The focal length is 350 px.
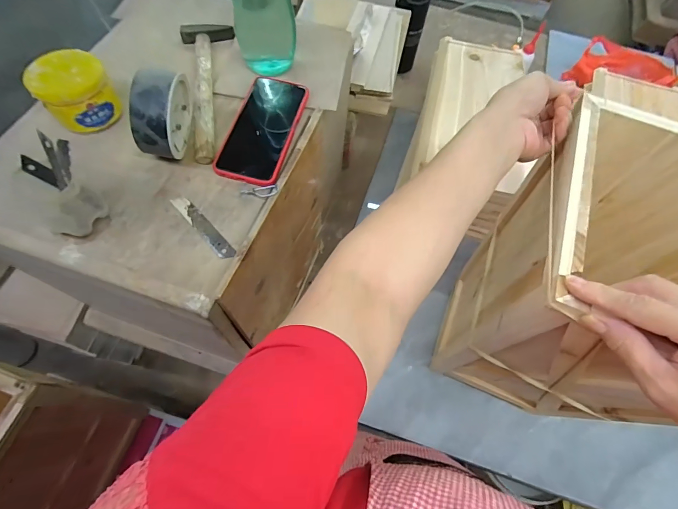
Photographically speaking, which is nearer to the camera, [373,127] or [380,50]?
[380,50]

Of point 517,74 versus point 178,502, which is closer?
point 178,502

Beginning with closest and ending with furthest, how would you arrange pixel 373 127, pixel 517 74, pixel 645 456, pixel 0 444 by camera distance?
pixel 0 444 < pixel 645 456 < pixel 517 74 < pixel 373 127

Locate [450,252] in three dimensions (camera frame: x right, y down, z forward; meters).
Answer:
(0.097, -0.002, 0.309)

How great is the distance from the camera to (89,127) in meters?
0.438

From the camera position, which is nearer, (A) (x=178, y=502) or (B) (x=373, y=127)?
(A) (x=178, y=502)

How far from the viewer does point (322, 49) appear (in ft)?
1.680

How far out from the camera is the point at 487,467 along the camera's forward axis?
631 millimetres

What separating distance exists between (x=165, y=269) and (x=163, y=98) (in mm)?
177

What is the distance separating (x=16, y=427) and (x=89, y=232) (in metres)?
0.303

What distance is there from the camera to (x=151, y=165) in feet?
1.396

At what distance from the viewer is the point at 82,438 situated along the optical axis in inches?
24.58

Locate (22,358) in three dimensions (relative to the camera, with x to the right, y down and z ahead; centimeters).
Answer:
(-105.2, 34.8, 117.7)

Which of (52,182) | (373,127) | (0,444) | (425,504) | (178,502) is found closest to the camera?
(178,502)

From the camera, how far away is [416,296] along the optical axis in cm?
28.1

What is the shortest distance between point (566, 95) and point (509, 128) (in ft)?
0.297

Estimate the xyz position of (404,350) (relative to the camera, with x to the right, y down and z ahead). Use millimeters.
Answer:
(131, 191, 707)

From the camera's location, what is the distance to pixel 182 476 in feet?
0.479

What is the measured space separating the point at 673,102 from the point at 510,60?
35.9 centimetres

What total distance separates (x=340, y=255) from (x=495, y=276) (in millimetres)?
328

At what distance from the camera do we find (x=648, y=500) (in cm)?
59.9

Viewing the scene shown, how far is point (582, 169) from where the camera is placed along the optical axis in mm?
335

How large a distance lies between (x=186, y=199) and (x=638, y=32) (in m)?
2.549
